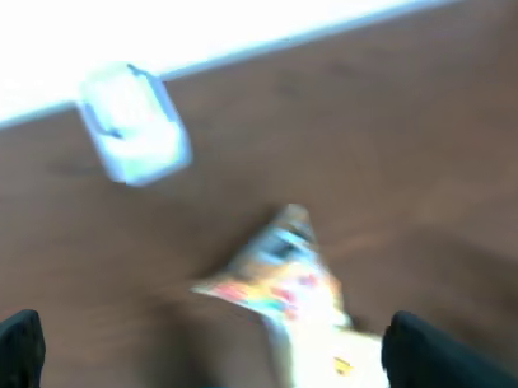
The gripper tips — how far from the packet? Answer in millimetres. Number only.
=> 301
